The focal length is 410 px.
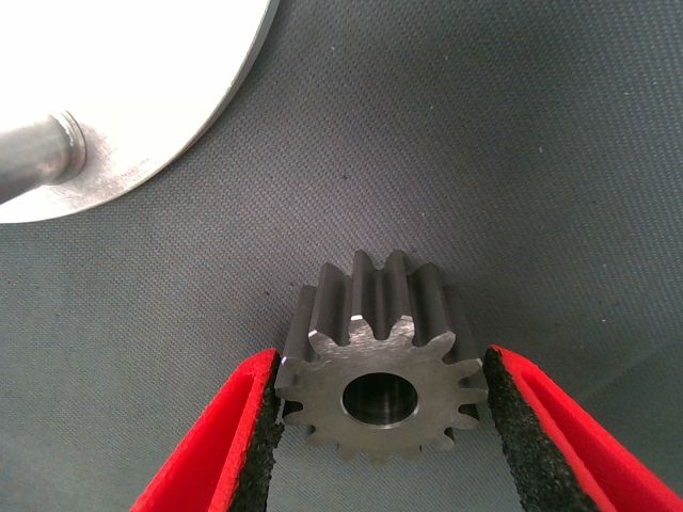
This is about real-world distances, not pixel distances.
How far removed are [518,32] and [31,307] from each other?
0.426 ft

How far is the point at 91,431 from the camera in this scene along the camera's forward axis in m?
0.131

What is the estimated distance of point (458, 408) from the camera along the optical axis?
3.25 inches

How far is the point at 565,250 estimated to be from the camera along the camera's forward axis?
0.093 meters

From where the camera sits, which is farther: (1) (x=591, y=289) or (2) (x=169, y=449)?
(2) (x=169, y=449)

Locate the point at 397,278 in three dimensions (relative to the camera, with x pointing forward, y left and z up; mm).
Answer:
(84, -11, -3)

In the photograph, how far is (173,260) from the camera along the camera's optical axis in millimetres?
99

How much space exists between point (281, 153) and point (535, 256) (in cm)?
6.1

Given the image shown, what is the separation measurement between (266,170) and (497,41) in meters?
0.050

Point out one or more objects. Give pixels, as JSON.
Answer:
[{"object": "planetary gear", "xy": [379, 373]}]

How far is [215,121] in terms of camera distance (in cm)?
8.2

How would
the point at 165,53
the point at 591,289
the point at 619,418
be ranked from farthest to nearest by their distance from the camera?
the point at 619,418
the point at 591,289
the point at 165,53

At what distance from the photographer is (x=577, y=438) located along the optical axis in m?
0.068

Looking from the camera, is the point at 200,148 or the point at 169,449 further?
the point at 169,449

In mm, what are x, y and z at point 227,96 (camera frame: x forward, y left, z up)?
(74, 21, 30)

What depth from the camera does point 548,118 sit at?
0.259 feet

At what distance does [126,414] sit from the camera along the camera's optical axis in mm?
127

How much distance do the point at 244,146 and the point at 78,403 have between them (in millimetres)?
100
